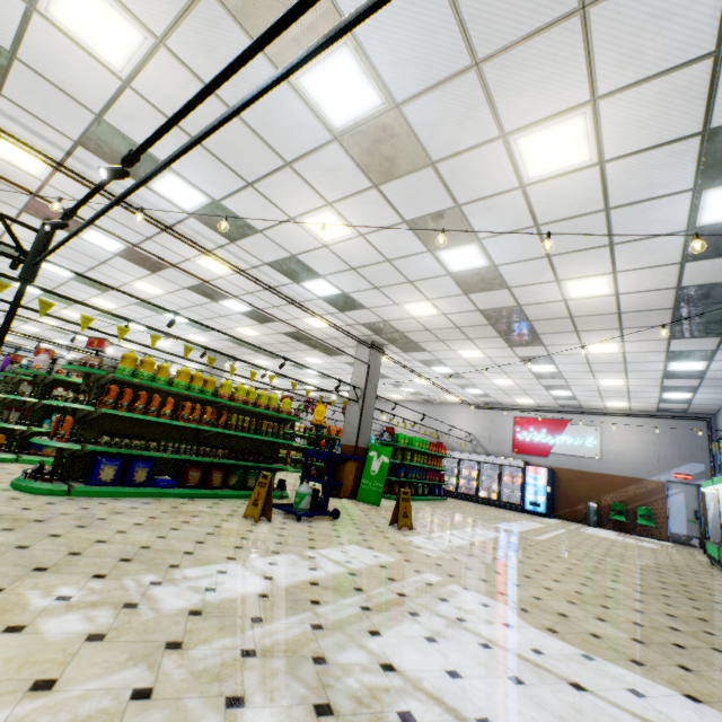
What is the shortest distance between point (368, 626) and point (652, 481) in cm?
1677

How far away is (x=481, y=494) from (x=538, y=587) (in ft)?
44.9

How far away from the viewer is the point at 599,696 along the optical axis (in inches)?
93.4

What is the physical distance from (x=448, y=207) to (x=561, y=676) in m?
5.32

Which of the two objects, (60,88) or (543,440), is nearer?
(60,88)

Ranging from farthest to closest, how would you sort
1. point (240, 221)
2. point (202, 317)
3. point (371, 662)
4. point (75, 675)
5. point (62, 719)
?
point (202, 317) > point (240, 221) > point (371, 662) > point (75, 675) > point (62, 719)

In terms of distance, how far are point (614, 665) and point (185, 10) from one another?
6.80 meters

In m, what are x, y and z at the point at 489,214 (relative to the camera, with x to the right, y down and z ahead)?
(1.91, -2.18, 5.39)

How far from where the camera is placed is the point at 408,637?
2744mm

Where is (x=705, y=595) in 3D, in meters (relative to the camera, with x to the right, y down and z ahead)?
(5.59, 3.79, 5.85)

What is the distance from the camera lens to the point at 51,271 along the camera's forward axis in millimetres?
10547

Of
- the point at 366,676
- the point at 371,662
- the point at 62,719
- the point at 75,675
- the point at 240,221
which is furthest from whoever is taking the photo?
the point at 240,221

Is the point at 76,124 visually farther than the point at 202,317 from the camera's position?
No

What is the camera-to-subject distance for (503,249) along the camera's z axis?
6.15 meters

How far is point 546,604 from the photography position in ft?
13.4

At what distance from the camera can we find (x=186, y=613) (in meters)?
2.57

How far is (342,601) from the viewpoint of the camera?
3.21 meters

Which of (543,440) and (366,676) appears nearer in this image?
(366,676)

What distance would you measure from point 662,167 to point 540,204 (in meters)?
1.30

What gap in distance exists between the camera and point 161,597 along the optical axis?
8.99 feet

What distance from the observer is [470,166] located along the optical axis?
15.1 feet

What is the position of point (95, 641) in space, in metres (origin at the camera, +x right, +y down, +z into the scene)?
(-1.53, 1.62, 2.08)

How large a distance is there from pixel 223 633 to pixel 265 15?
5078 mm
